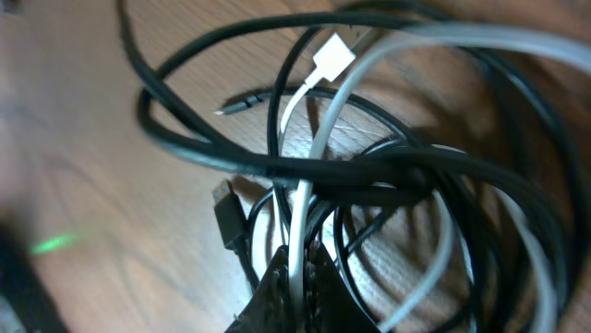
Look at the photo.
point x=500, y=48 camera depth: 10.8 cm
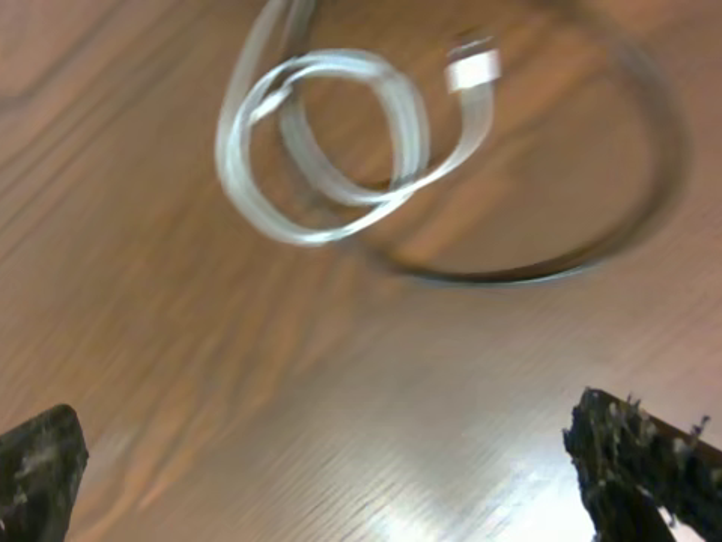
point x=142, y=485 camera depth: 32.5 cm
